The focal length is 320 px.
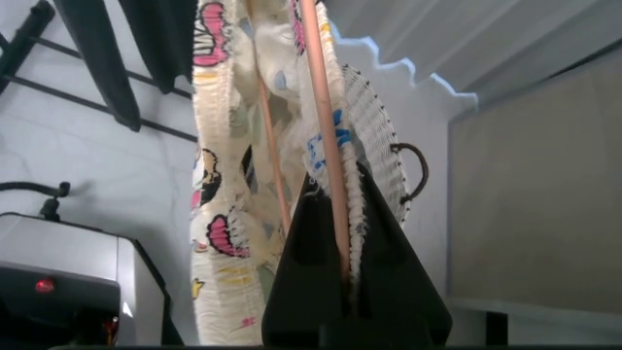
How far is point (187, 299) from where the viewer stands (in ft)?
2.965

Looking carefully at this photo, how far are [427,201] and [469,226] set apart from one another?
0.184 meters

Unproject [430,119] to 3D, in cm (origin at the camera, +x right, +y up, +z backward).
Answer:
(55.3, 25.5, -141.9)

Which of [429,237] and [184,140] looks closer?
[184,140]

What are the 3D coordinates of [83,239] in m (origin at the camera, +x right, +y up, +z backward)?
(-0.481, -0.138, -0.661)

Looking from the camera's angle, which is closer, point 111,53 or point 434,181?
point 111,53

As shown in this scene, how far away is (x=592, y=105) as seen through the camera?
95.6 cm

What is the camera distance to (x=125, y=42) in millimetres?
1033

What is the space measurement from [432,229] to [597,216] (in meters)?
0.523

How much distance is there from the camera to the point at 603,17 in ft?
3.395

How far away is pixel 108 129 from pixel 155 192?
240 millimetres

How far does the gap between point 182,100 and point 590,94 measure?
1313 millimetres

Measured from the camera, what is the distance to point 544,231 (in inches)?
38.42

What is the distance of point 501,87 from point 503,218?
667mm

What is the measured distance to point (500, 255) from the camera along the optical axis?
1081 mm

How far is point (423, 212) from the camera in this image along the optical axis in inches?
50.54

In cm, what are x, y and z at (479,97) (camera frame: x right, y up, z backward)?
(83.6, 37.8, -151.7)

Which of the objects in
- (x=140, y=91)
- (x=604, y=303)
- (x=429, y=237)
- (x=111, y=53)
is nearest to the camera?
(x=111, y=53)

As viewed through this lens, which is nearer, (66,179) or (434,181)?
(66,179)

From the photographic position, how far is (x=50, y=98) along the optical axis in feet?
2.988

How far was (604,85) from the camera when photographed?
0.944 meters

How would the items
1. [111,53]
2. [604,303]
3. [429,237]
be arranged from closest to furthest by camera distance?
[111,53] < [604,303] < [429,237]

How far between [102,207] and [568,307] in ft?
4.443
